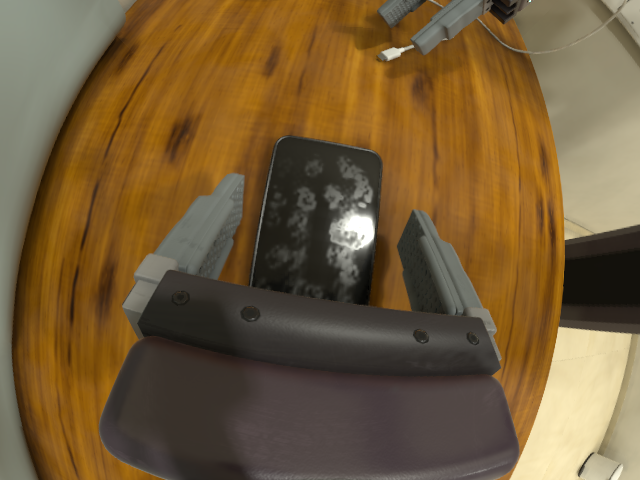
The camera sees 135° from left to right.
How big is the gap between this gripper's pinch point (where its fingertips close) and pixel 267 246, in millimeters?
44

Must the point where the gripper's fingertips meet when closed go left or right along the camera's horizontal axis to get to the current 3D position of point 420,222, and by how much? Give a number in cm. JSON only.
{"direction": "right", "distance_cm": 5.0}

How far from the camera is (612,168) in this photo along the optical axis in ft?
1.670

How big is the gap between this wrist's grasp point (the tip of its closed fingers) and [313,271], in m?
0.039

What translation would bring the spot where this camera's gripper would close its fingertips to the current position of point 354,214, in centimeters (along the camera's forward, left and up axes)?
(2.4, -1.9, 0.1)

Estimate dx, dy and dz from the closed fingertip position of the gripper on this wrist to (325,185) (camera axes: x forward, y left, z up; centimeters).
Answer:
(2.4, 0.0, 2.0)

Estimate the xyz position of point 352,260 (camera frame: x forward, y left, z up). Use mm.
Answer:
(172, -21, -13)

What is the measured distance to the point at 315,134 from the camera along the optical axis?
19.2cm

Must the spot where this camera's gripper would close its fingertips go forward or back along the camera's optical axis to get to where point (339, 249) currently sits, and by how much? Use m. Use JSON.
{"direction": "forward", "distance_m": 0.019}

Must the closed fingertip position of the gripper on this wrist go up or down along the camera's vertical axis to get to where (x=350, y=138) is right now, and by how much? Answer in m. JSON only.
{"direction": "up", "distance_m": 0.061}

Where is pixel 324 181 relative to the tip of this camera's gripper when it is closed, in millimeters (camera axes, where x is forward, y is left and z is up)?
(25, 0, 23)

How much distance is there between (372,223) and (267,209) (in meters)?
0.069

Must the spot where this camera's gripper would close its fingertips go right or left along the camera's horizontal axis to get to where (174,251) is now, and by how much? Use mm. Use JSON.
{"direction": "left", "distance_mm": 52}

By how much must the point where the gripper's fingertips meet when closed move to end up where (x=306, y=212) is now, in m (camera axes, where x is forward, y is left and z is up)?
(0.020, 0.012, 0.002)

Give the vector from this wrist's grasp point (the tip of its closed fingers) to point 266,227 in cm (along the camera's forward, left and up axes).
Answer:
(1.6, 3.7, -0.8)

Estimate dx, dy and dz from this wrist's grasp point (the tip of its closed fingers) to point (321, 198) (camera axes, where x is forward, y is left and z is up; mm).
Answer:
(22, 2, 11)

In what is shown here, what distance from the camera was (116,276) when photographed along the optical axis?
0.528 feet

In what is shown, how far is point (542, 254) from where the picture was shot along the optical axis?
0.670 feet

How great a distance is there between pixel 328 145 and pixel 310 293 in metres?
0.100
